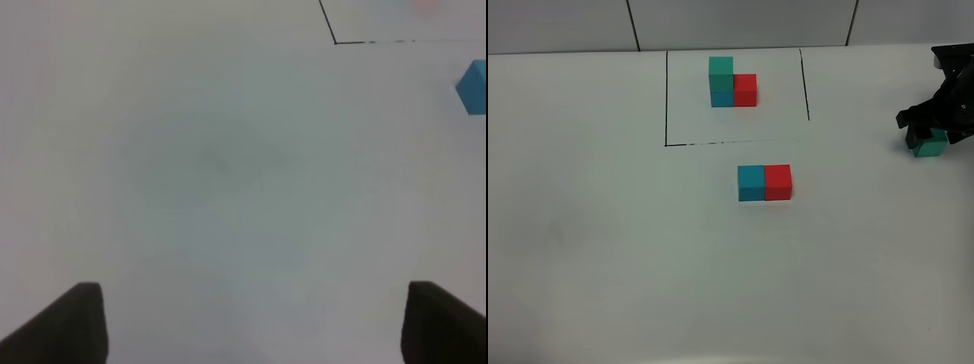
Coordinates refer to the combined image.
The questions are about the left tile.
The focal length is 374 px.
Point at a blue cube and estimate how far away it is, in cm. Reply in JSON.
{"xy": [474, 87], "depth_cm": 39.9}
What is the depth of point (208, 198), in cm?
33.1
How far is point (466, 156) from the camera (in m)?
0.370
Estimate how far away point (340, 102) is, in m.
0.400
